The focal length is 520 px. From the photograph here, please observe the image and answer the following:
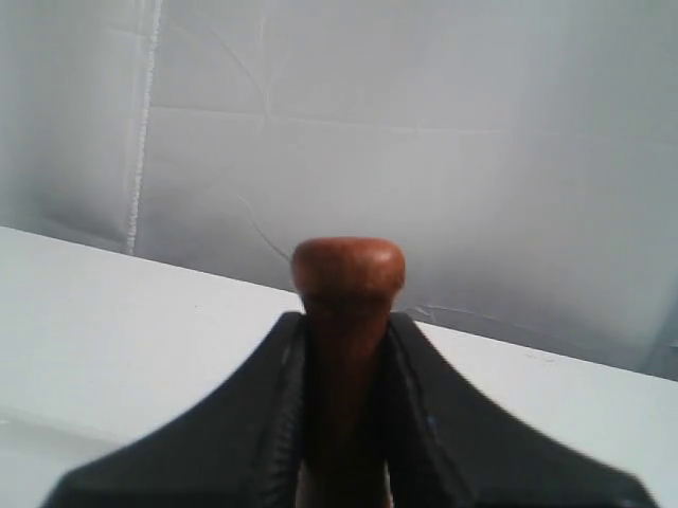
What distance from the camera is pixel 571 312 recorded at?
592mm

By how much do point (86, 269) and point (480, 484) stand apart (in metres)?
0.526

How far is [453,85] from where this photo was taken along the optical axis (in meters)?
0.528

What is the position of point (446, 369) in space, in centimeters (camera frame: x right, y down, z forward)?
(1.8, 2.3, 8.8)

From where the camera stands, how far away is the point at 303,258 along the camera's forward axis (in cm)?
10.5

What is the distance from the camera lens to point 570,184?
0.547 metres

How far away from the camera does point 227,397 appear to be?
7.8 cm

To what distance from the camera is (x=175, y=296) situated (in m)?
0.492

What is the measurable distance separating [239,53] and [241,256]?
228 millimetres

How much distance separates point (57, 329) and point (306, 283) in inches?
15.08

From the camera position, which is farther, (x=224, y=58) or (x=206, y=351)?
(x=224, y=58)

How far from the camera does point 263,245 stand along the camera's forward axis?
0.609 metres

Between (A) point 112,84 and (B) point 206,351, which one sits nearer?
(B) point 206,351

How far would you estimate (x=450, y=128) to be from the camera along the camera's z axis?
54.2 centimetres

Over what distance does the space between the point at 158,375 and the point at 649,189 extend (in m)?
0.498

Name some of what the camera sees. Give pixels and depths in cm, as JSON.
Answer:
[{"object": "grey backdrop", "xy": [424, 127], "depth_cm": 54.5}, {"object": "dark reddish-brown pestle", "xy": [349, 318], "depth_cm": 10.2}]

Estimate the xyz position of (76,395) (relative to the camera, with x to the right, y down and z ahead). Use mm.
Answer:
(-175, 110, 351)
